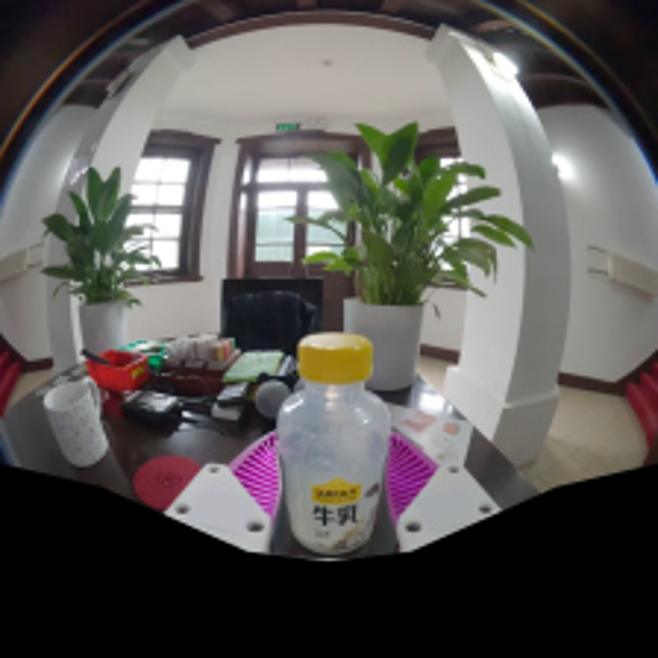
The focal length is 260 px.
the point at (536, 333) observed depth (meters) = 1.0
farther from lens, the point at (280, 254) or the point at (186, 192) = point at (280, 254)
Euclidean the point at (536, 333)–the point at (298, 148) (meters) = 4.2
greater camera distance (the point at (248, 257), the point at (236, 180)) = point at (248, 257)
the point at (224, 268) camera range (meters) = 3.7
